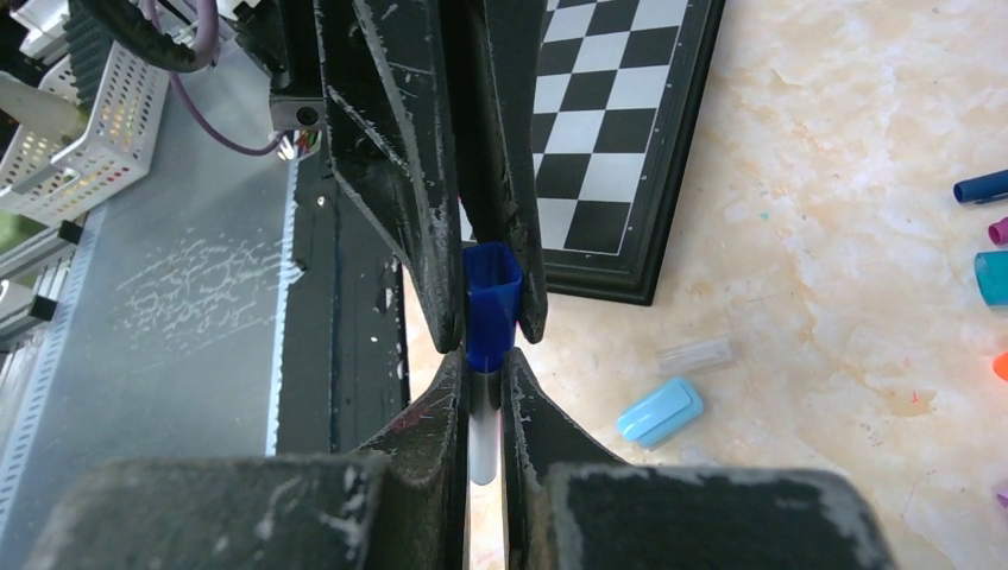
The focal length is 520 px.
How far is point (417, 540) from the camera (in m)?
0.048
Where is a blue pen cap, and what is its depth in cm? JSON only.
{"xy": [487, 258], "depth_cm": 10.8}
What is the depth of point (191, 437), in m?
0.439
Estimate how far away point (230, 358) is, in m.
0.460
